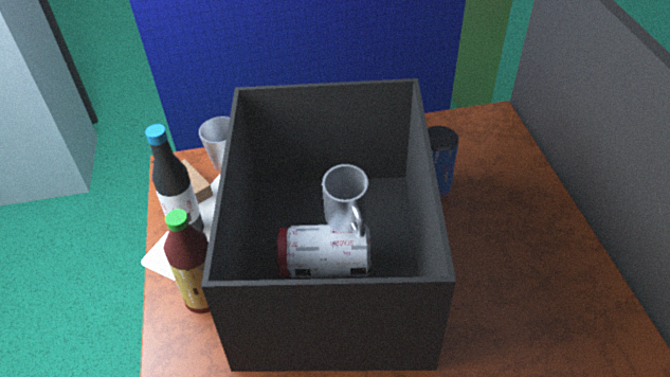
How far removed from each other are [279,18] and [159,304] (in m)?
0.765

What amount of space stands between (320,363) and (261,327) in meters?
0.124

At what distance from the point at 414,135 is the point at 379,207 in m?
0.161

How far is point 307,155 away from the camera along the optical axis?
106.0 cm

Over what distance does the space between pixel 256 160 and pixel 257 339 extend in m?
0.396

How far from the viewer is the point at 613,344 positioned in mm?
857

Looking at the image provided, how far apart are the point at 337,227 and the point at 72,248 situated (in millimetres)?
1669

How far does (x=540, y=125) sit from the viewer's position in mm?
1161

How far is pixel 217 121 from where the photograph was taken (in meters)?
1.122

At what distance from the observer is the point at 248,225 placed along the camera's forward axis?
0.997 meters

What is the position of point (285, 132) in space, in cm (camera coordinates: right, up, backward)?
(-8.9, 9.8, -102.1)

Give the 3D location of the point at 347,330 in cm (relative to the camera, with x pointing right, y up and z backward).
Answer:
(1.6, -18.7, -75.3)

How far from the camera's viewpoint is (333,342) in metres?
0.775

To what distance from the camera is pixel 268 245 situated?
3.277 ft

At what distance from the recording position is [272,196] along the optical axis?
1.081 meters

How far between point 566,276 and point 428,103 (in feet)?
2.658

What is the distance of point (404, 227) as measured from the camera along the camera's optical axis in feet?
3.344

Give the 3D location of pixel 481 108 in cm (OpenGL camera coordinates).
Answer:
(30.5, 16.7, -124.7)
